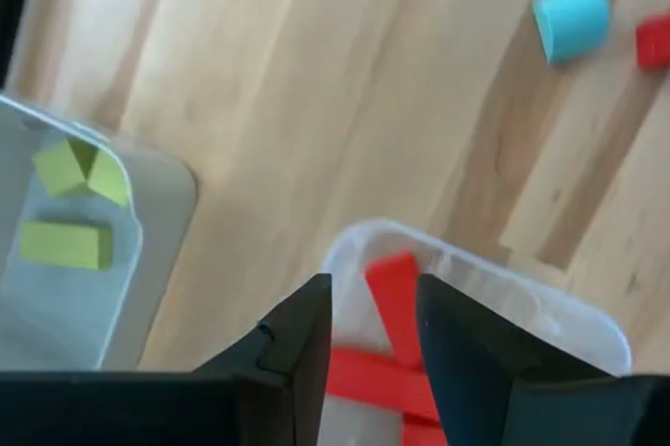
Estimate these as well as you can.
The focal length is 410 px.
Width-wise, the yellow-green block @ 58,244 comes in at 1.2 inches.
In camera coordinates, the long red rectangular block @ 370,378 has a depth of 9.9 inches.
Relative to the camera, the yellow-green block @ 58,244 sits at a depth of 11.0 inches.
